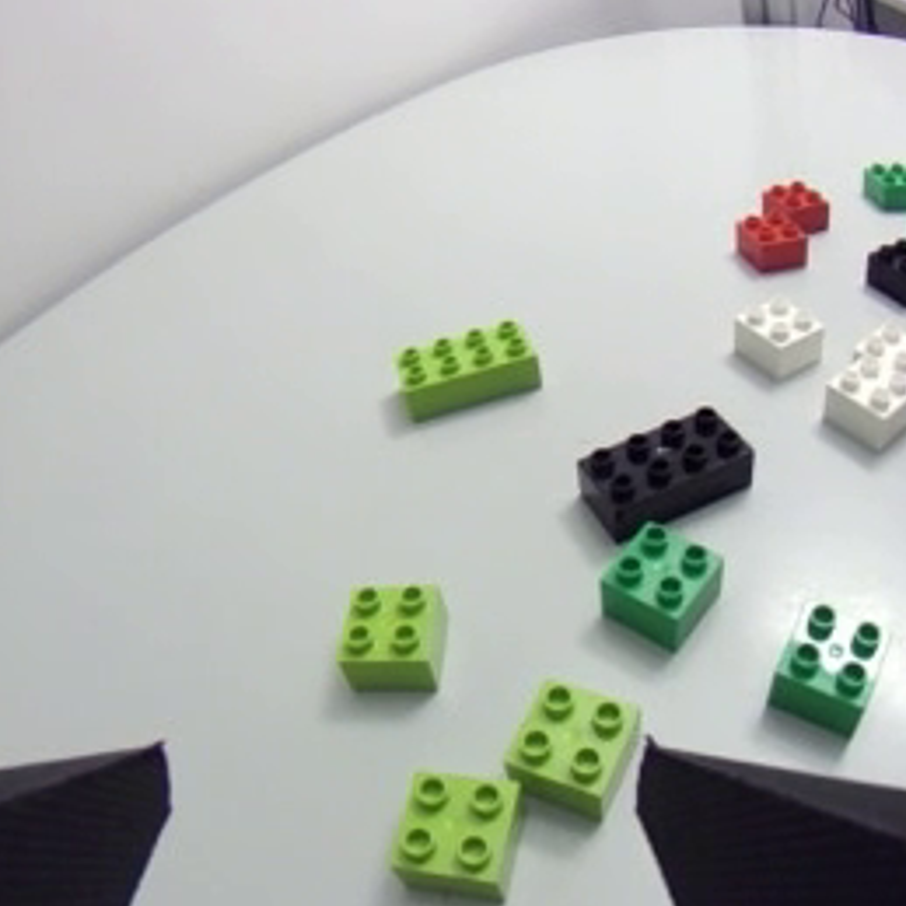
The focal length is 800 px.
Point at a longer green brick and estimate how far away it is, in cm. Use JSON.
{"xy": [477, 369], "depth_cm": 35.0}
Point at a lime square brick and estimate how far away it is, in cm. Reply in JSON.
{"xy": [568, 746], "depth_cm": 22.1}
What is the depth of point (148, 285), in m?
0.56
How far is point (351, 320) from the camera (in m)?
0.44
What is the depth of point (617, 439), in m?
0.33
